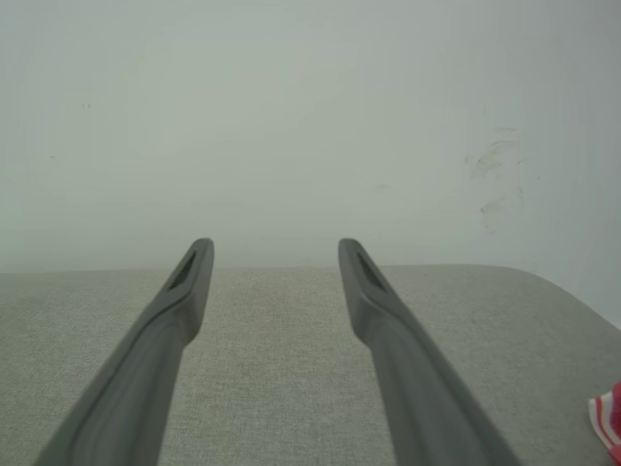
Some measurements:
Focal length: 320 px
Query: Taking depth into account, what's the distance between the point at (488, 169) and the point at (594, 160)?
Result: 19.0 cm.
Query: Is the point at (105, 281) or the point at (136, 148) the nearer one?
Result: The point at (105, 281).
Query: does the point at (594, 160) exceed 42 cm in distance from the camera
Result: Yep.
